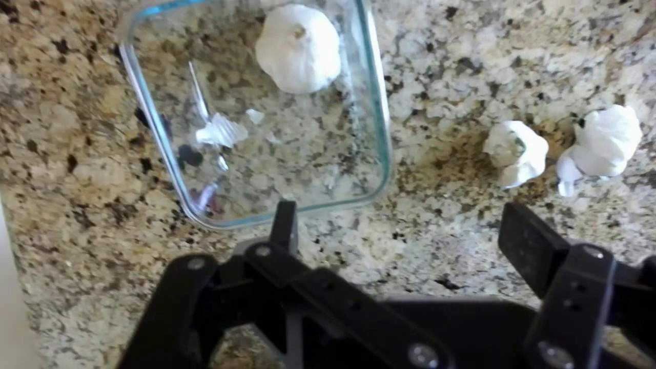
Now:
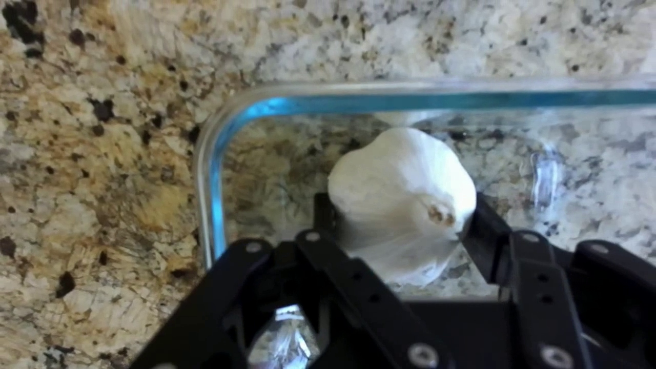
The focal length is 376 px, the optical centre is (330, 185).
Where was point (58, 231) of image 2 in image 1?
[58, 129]
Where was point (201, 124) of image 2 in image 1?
[118, 43]
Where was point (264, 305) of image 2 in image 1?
on the gripper
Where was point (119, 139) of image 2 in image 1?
[75, 63]
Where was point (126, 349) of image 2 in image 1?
[118, 198]
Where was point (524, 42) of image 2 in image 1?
out of view
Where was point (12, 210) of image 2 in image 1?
[28, 121]
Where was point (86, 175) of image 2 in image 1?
[64, 90]
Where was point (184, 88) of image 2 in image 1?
[103, 22]
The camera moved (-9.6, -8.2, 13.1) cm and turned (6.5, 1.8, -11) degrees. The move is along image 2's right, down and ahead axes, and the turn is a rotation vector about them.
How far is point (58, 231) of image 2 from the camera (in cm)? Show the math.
Same point in image 1: (58, 129)
Lens distortion: small
Corrected for the turn = (58, 129) rotated by (-6.5, -1.8, 11) degrees = (57, 119)
Disparity in y = 119 − 231 = -112 px
Pixels from centre = 119 − 185 = -66 px
Depth = (focal length × move down − pixels from centre × move ahead) / disparity = (376 × (-8.2) − (-66) × 13.1) / (-112) = (-3083.2 − (-864.6)) / (-112) = -2218.6 / (-112) = 19.8 cm
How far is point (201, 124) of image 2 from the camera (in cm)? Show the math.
Same point in image 1: (118, 43)
Lens distortion: small
Corrected for the turn = (118, 43) rotated by (-6.5, -1.8, 11) degrees = (138, 50)
Disparity in y = 50 − 124 = -74 px
Pixels from centre = 50 − 185 = -135 px
Depth = (focal length × move down − pixels from centre × move ahead) / disparity = (376 × (-8.2) − (-135) × 13.1) / (-74) = (-3083.2 − (-1768.5)) / (-74) = -1314.7 / (-74) = 17.8 cm
